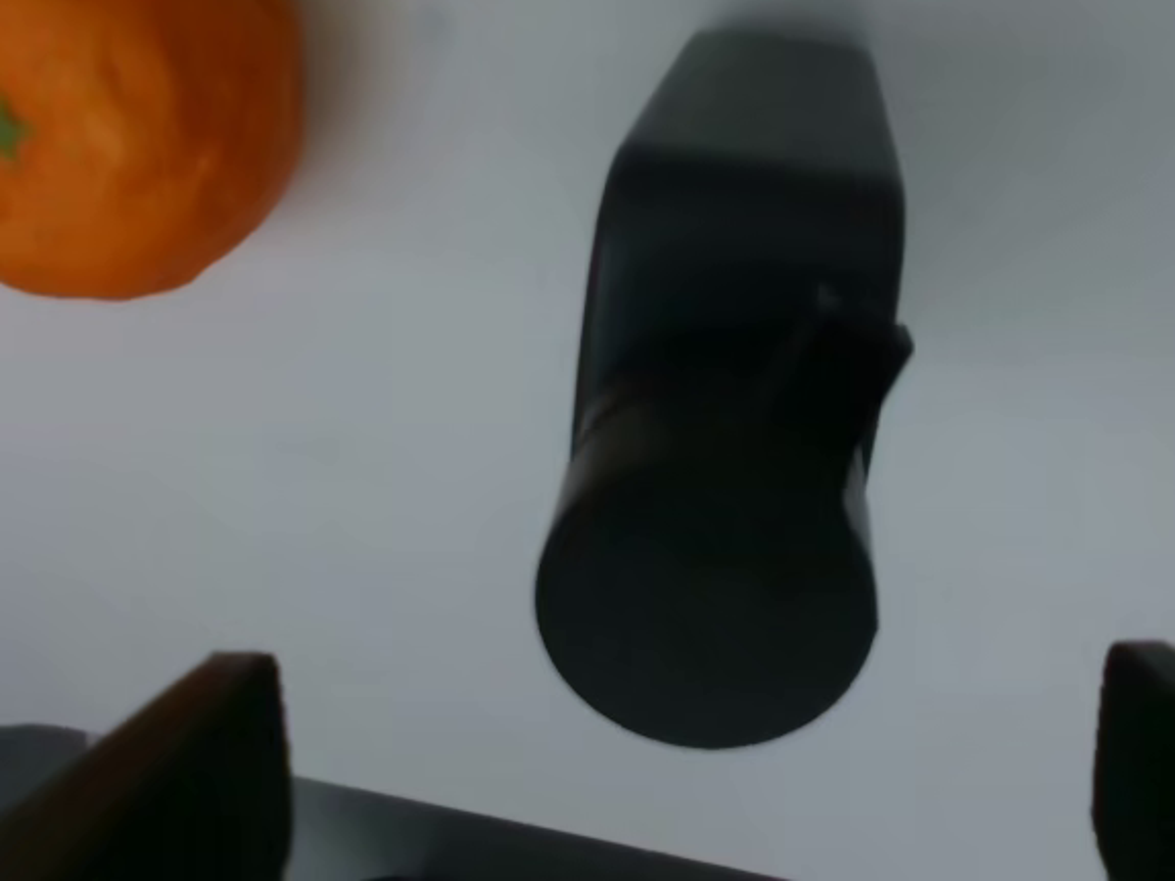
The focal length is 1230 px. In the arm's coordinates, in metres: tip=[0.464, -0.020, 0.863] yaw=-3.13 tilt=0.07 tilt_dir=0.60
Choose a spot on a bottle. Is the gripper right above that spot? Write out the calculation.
Bottle: pixel (726, 391)
Going straight down, the gripper lands at: (697, 711)
Error right in the image ≈ 0.002 m
Error up in the image ≈ 0.028 m
Image right, in the arm's axes = (cos(yaw), sin(yaw)) = (cos(-3.13), sin(-3.13)) = (-1.000, -0.012)
Image up, in the arm's axes = (-sin(yaw), cos(yaw)) = (0.012, -1.000)
Move = error right × image right + error up × image up = 0.002 × (-1.000, -0.012) + 0.028 × (0.012, -1.000) = (-0.002, -0.028) m
Goal = tip + move = (0.464, -0.020) + (-0.002, -0.028) = (0.462, -0.048) m
Length of the move = √((-0.002)² + (-0.028)²) = 0.028 m
Lined up (within 0.02 m)? 0.028 ≥ 0.02, so no
